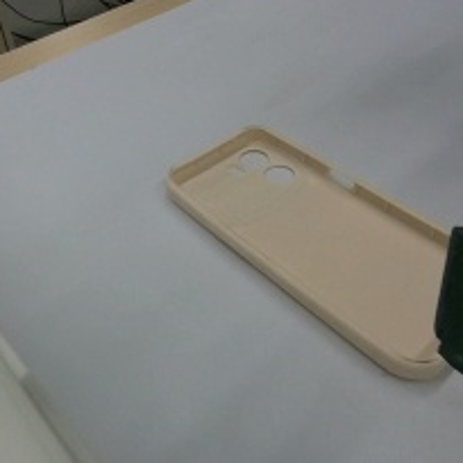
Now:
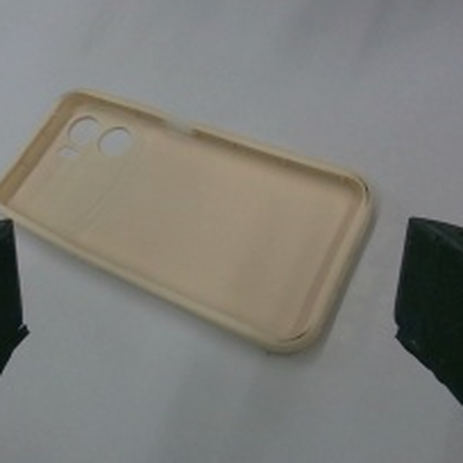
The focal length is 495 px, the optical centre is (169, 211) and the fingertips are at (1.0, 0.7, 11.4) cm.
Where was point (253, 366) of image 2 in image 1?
[367, 379]
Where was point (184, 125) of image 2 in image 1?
[349, 180]
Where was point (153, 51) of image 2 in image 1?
[330, 123]
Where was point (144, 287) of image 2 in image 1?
[281, 284]
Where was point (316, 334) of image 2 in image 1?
[438, 371]
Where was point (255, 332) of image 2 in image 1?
[379, 344]
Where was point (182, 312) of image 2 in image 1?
[311, 313]
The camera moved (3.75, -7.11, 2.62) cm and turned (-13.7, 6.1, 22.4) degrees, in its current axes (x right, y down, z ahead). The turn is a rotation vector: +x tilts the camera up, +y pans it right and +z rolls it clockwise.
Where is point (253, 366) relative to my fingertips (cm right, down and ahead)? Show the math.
Match in image 1: (367, 379)
Lens distortion: small
Without the rotation = (367, 379) rotated by (13.7, -6.1, -22.4) degrees = (327, 183)
Disparity in y = 183 - 366 = -183 px
Pixels from centre = 183 - 211 = -28 px
Depth = (focal length * move down - pixels from centre * move ahead) / disparity = (495 * (-7.11) - (-28) * 2.62) / (-183) = (-3519.45 - (-73.36)) / (-183) = -3446.09 / (-183) = 18.8 cm
Right of the camera = (x - centre x) * depth / focal length = (253 - 169) * 18.8 / 495 = 3.2 cm
Down from the camera = (y - centre y) * depth / focal length = (366 - 211) * 18.8 / 495 = 5.9 cm
Offset = (right, down, depth) - fingertips = (3.2, 5.9, 18.8) - (1.0, 0.7, 11.4) = (2.2, 5.2, 7.4) cm
Would closing now pinch that exact spot? no
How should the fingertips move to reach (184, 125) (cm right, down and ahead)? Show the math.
Match in image 1: (349, 180)
Lens distortion: small
Without the rotation = (349, 180) rotated by (13.7, -6.1, -22.4) degrees = (252, 3)
Disparity in y = 3 - 125 = -122 px
Pixels from centre = 3 - 211 = -208 px
Depth = (focal length * move down - pixels from centre * move ahead) / disparity = (495 * (-7.11) - (-208) * 2.62) / (-122) = (-3519.45 - (-544.96)) / (-122) = -2974.49 / (-122) = 24.4 cm
Right of the camera = (x - centre x) * depth / focal length = (184 - 169) * 24.4 / 495 = 0.7 cm
Down from the camera = (y - centre y) * depth / focal length = (125 - 211) * 24.4 / 495 = -4.2 cm
Offset = (right, down, depth) - fingertips = (0.7, -4.2, 24.4) - (1.0, 0.7, 11.4) = (-0.3, -4.9, 13.0) cm
Would closing now pinch that exact spot? no
